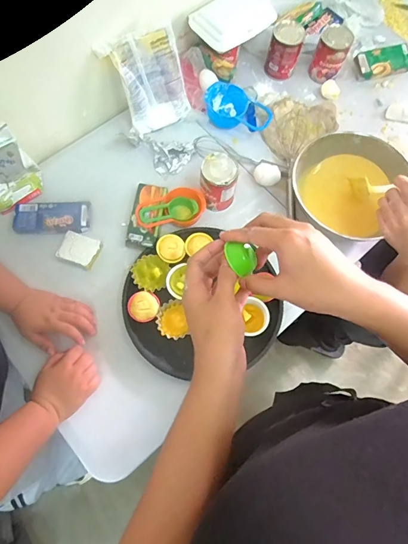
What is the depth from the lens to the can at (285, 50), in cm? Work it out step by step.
Edge pixels: (292, 20), (277, 80)
Physical span across the line of sight: about 14.1 cm
Span in the image = sqrt((292 - 277)^2 + (80 - 20)^2) = 62 px
Focal length: about 380 px
Distance = focal length * physical span / span in the image = 380 * 14.1 / 62 = 86.4 cm
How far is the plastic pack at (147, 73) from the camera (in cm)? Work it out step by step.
Edge pixels: (130, 31), (170, 125)
Physical span across the line of sight: about 20.3 cm
Span in the image = sqrt((170 - 130)^2 + (125 - 31)^2) = 102 px
Distance = focal length * physical span / span in the image = 380 * 20.3 / 102 = 75.6 cm
